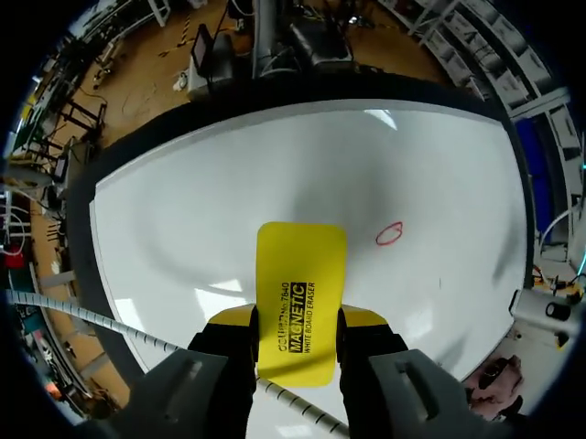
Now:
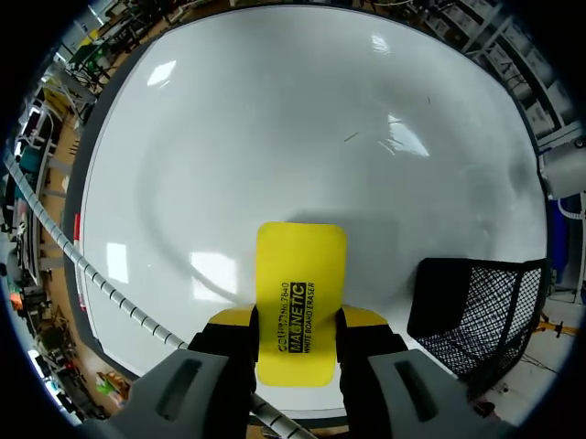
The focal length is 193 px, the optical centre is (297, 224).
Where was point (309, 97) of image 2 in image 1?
hidden
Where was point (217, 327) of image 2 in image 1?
on the gripper
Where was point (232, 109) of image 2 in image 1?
hidden
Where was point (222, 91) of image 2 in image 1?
hidden
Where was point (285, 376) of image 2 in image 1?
moved
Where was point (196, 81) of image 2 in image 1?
hidden
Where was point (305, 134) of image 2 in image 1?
hidden
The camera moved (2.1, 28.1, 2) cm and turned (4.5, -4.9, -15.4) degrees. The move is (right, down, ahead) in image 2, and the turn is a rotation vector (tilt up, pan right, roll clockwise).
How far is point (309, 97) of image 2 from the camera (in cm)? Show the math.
Same point in image 1: hidden, so can't triangulate
Estimated depth ≈ 14.7 cm
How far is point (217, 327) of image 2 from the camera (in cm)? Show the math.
Same point in image 1: it moves with the camera, so can't triangulate
Estimated depth ≈ 7.2 cm
